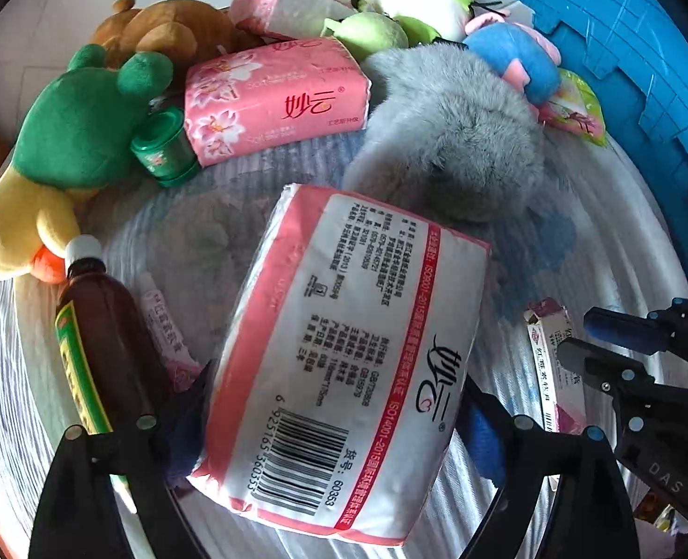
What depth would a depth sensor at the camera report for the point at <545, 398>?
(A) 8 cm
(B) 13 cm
B

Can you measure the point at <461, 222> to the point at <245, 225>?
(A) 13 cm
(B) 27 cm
A

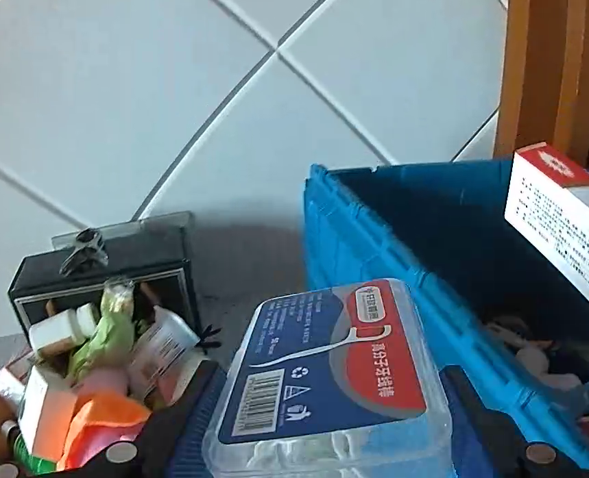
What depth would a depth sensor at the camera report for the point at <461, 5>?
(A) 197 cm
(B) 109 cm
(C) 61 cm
C

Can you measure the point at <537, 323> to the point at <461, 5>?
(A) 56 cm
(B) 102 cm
A

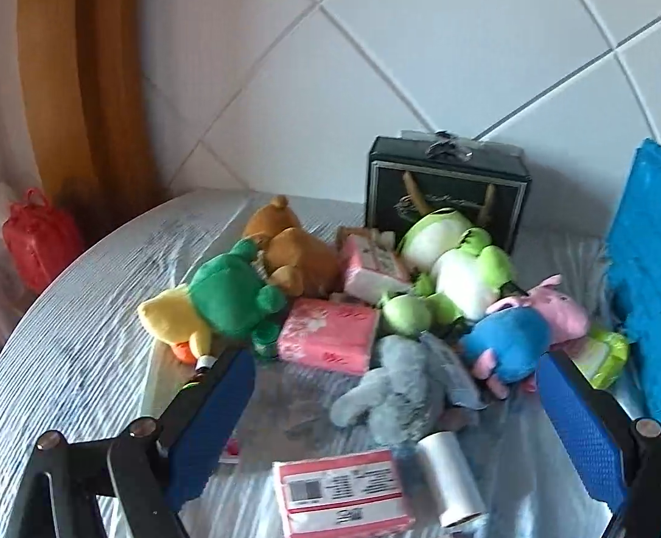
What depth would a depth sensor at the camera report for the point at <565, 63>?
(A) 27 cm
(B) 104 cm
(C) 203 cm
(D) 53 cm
D

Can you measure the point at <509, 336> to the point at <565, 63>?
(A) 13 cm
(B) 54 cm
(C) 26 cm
B

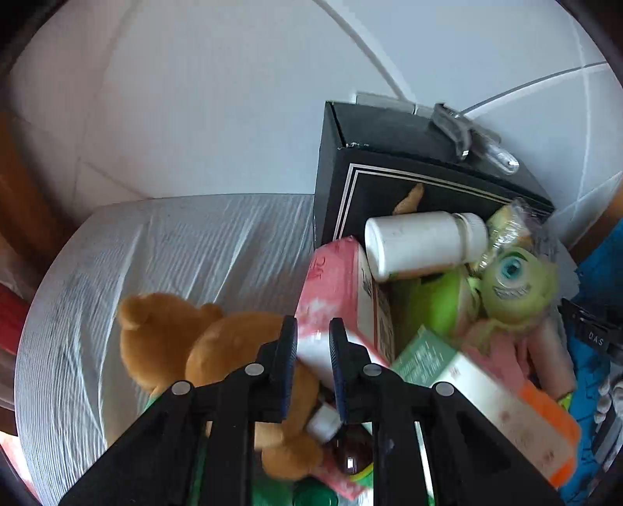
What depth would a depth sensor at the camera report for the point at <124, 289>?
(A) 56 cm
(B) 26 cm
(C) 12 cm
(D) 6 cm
B

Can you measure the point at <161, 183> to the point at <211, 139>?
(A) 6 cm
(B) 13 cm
B

